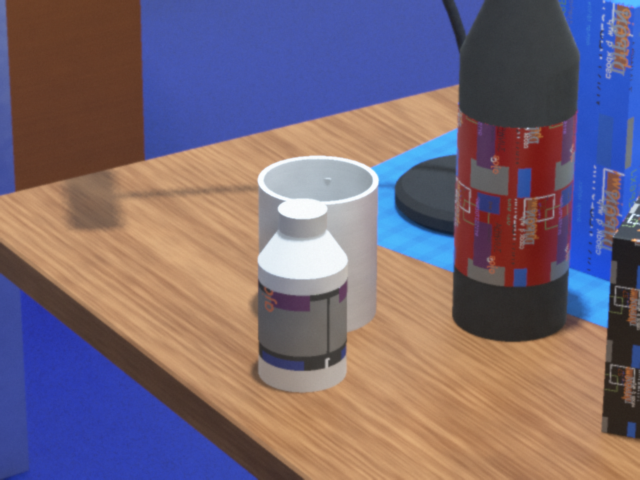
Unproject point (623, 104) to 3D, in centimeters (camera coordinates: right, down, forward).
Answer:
(20.0, -9.0, 165.8)

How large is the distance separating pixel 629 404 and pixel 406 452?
0.138 metres

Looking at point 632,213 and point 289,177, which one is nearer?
point 632,213

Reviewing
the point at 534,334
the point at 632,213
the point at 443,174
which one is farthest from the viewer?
the point at 443,174

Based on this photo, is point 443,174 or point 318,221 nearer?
point 318,221

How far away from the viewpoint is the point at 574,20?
166.2 centimetres

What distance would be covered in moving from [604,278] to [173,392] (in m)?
0.320

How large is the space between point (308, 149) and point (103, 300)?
0.297 meters

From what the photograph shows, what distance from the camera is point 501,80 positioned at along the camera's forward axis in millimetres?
1559

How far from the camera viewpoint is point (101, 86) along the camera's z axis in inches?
161.07

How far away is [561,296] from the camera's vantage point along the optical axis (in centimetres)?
163.8

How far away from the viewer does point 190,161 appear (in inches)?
74.92

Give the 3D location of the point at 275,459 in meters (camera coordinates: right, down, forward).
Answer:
(-0.027, 0.131, 1.500)

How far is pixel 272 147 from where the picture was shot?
192.9cm

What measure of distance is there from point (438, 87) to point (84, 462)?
1473 mm

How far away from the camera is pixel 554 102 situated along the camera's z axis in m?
1.568

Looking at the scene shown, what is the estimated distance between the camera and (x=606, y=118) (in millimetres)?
1671
